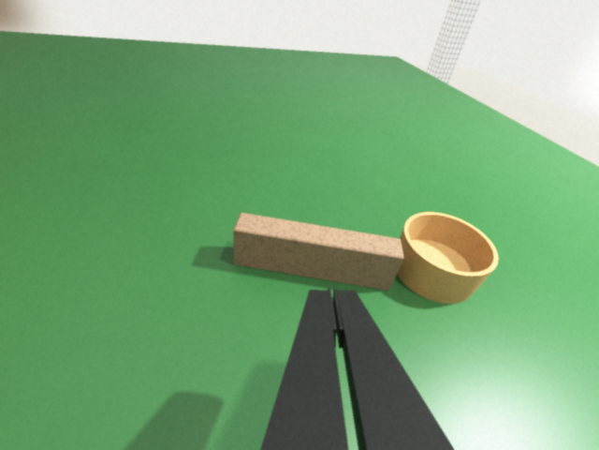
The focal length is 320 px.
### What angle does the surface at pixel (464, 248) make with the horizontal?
86°

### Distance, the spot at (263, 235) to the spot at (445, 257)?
140 millimeters

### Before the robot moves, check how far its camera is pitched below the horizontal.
40°

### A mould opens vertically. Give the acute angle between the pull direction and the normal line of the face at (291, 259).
90°

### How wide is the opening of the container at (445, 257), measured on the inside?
57 millimeters

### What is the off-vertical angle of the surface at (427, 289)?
4°

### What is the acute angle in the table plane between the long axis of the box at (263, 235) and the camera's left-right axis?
7°

